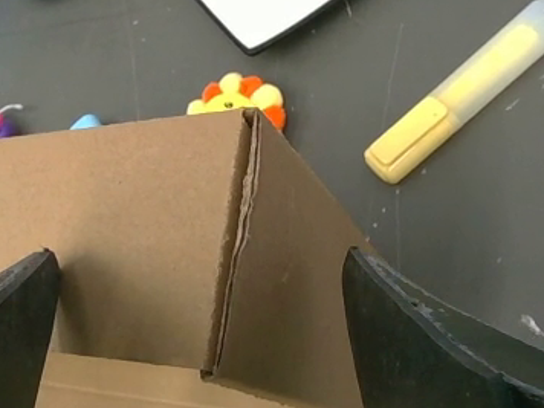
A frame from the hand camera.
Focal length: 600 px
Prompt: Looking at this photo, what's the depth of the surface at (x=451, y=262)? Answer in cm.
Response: 28.6

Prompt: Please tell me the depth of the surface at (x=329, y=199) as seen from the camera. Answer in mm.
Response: 191

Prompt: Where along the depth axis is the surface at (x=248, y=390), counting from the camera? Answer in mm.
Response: 138

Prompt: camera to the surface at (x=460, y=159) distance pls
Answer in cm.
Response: 30.1

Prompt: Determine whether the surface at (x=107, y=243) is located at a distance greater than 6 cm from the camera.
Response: Yes.

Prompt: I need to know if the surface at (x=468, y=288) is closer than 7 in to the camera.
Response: No.

